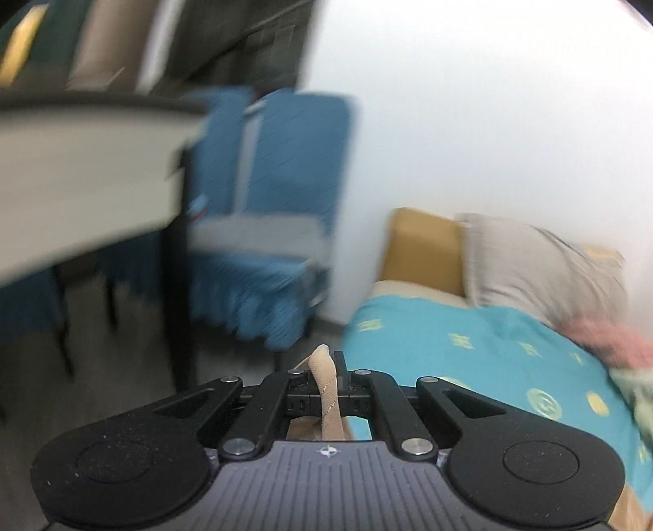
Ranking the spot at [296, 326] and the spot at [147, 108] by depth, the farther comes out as the spot at [296, 326].
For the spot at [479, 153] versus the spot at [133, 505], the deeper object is the spot at [479, 153].
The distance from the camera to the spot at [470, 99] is 79 cm.
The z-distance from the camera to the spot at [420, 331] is 58 cm.
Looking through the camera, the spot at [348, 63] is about 87 cm away.
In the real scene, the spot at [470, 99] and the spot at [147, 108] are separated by 94 cm, point to point.
